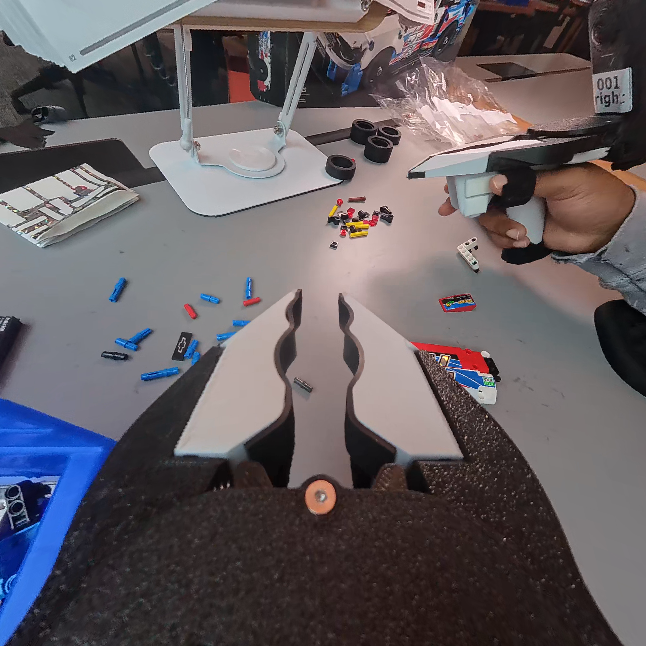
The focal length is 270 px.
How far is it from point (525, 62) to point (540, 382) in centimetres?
125.1

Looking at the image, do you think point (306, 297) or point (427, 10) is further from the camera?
point (427, 10)

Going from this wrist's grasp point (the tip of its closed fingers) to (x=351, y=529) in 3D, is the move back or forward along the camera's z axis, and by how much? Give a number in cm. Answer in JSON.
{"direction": "back", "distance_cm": 10.5}

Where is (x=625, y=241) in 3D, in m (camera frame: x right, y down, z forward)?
(0.271, -0.073, 0.243)

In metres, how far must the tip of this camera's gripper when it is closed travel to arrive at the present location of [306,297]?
0.112

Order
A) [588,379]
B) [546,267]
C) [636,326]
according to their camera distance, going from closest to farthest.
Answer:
[588,379] → [636,326] → [546,267]

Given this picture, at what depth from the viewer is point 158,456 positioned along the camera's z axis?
2.45 inches

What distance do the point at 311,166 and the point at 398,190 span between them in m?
0.132

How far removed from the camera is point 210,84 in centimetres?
169.5

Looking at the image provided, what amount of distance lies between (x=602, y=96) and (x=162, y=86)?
1.754 metres

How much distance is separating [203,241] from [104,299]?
10.3 centimetres

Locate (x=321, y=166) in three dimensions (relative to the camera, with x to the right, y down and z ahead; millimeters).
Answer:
(-2, -230, 397)

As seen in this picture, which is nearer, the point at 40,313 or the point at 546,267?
the point at 40,313

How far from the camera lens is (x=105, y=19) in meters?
0.166

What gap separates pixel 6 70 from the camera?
1.810 meters

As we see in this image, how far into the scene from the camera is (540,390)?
24.4 cm

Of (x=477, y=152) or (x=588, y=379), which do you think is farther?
(x=588, y=379)

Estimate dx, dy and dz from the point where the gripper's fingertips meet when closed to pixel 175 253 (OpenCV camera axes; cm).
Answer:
(-14.6, -5.4, 11.5)

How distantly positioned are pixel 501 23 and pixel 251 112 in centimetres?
404.9

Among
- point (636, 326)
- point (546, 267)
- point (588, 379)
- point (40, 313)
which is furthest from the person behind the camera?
point (546, 267)

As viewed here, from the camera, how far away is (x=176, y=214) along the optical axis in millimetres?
297

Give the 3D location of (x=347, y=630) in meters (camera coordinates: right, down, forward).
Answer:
(0.003, 0.043, 0.038)

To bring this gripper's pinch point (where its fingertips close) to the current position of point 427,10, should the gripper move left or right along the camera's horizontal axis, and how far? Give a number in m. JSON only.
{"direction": "right", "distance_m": 0.138}

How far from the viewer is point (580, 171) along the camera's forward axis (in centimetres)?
22.5

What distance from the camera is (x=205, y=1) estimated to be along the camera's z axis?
0.170 metres

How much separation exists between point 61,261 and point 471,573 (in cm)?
33.8

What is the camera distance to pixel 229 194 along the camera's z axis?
327 millimetres
